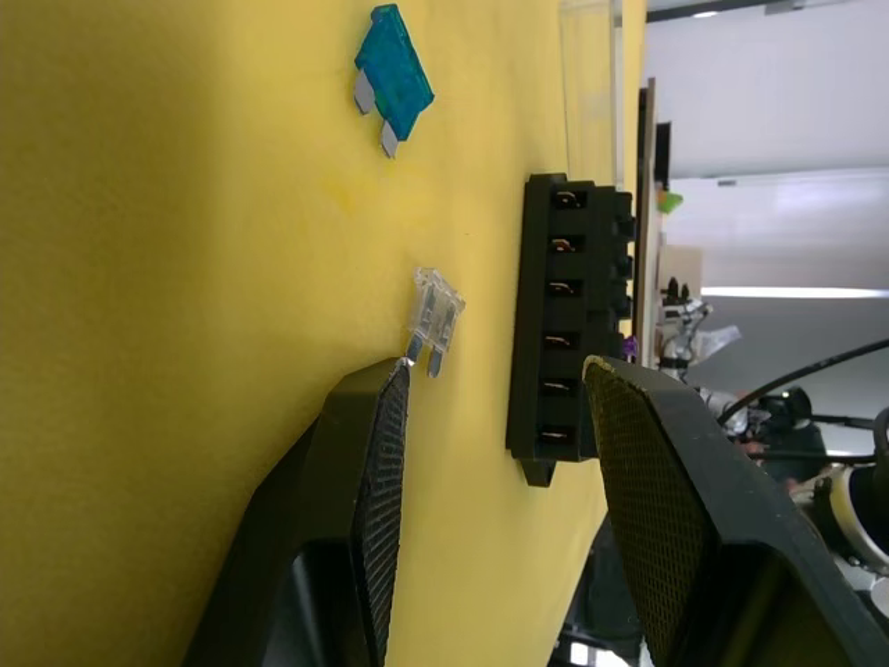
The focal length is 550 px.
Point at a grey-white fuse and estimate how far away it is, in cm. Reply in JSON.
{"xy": [432, 317], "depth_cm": 11.6}
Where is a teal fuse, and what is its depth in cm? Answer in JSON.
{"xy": [391, 68], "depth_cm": 9.6}
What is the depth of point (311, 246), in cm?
8.1
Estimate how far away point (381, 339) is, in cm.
10.0
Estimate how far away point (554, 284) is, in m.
0.179
